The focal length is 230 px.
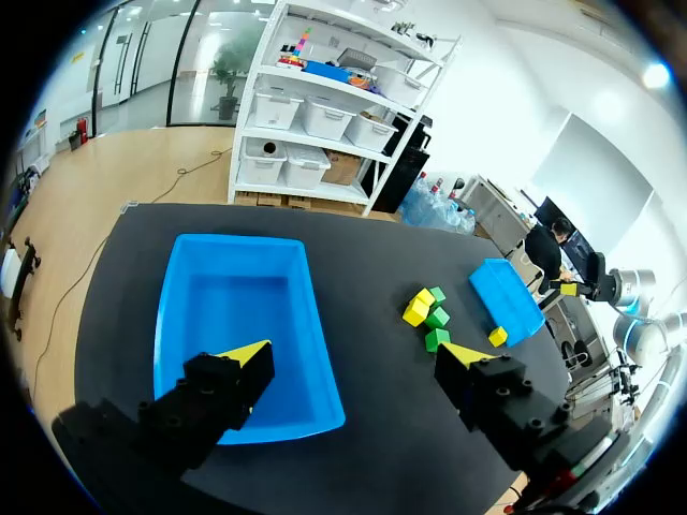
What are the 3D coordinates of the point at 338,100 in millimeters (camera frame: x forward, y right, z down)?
(1444, -119, -1276)

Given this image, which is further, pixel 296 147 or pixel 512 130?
pixel 512 130

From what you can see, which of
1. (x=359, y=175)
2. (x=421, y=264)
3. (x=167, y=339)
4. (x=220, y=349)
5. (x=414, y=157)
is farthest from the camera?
(x=359, y=175)

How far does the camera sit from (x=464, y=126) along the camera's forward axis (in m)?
1.888

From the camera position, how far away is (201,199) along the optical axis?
1285mm

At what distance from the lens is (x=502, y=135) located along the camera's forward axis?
2.010 meters

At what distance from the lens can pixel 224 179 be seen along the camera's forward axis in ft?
4.940

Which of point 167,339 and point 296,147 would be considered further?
point 296,147

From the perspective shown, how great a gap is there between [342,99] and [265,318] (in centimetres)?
179.9

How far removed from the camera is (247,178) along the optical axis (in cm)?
133.3

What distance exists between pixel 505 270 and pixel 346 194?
139.7cm

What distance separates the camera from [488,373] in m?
0.061

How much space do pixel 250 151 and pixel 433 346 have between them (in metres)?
1.458

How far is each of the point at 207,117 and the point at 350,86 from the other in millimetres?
2033

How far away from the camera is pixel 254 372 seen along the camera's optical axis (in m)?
0.082

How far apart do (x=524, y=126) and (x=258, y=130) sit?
10.066 feet

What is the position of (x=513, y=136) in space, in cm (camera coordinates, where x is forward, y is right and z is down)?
(202.3, 205.0, -161.4)

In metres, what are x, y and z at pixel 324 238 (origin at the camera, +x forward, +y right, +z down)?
(0.422, -0.055, -0.045)

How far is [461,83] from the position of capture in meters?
1.503

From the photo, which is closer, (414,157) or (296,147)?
(296,147)

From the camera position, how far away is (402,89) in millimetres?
1132

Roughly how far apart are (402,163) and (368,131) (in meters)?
0.485

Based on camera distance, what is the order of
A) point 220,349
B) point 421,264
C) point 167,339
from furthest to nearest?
point 421,264 > point 220,349 > point 167,339
